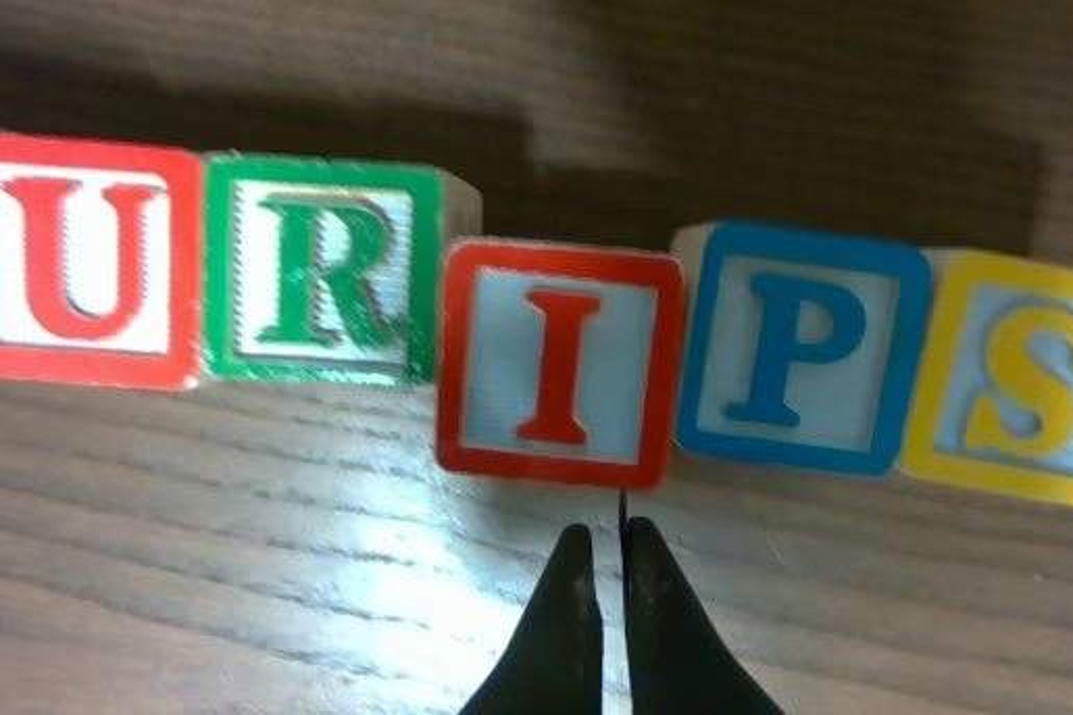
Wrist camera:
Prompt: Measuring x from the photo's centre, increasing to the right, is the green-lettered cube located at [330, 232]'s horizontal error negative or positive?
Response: Negative

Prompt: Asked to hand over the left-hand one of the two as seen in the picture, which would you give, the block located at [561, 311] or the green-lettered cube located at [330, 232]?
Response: The green-lettered cube

